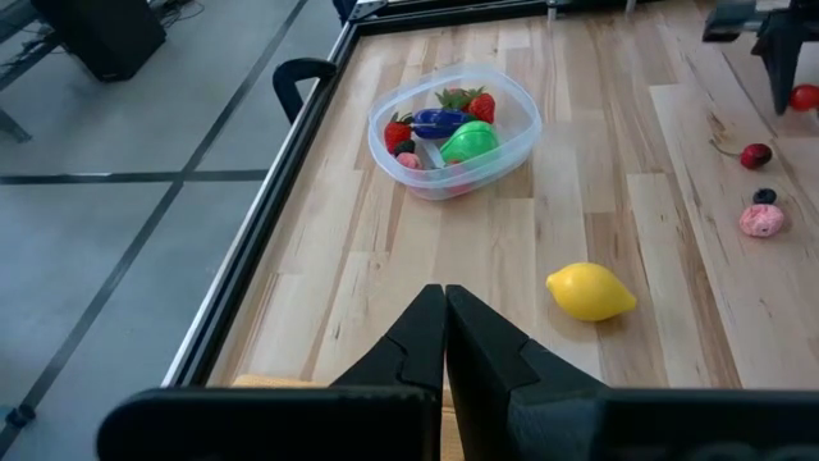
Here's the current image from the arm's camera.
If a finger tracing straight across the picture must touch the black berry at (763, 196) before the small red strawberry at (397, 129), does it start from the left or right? Right.
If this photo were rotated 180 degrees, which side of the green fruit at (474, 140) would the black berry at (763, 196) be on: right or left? Left.
